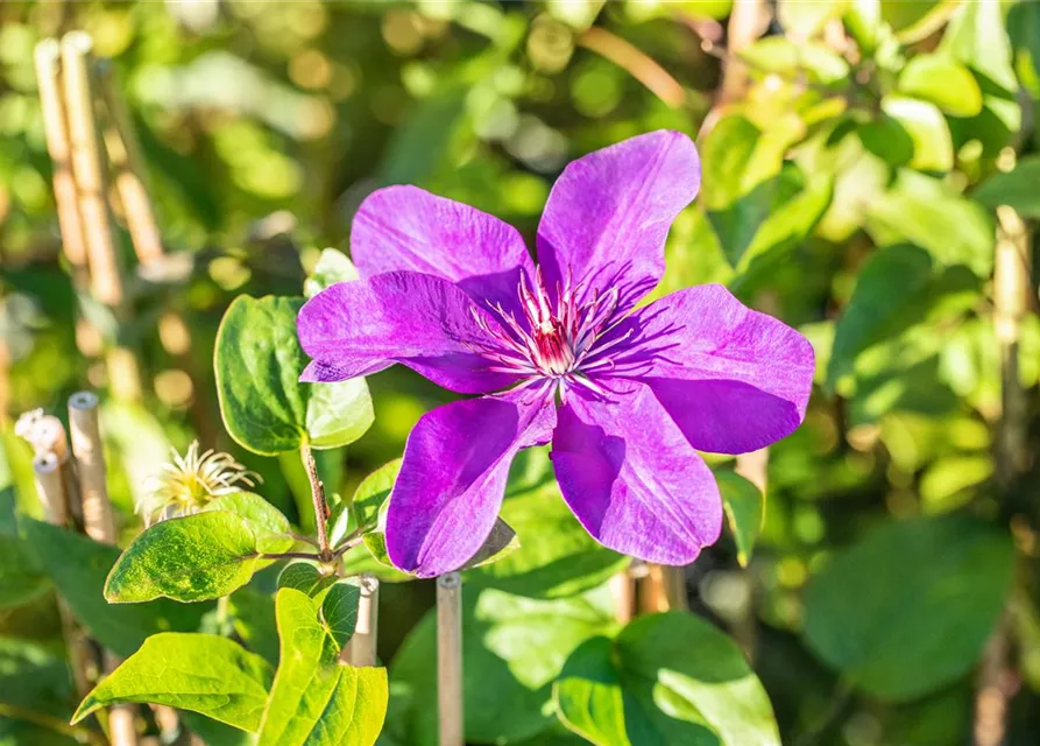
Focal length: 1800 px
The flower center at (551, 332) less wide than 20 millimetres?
No.

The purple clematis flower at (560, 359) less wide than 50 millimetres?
No.

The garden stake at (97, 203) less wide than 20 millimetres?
Yes.

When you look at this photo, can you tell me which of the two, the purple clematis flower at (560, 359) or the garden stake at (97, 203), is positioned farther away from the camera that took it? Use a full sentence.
In terms of distance to the camera, between the purple clematis flower at (560, 359) and the garden stake at (97, 203) the larger belongs to the garden stake.

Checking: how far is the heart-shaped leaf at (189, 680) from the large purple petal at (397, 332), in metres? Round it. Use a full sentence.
The 3D distance between the heart-shaped leaf at (189, 680) and the large purple petal at (397, 332) comes to 0.10 metres.

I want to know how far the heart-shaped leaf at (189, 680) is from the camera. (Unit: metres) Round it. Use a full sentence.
Looking through the camera, the heart-shaped leaf at (189, 680) is about 0.43 metres away.

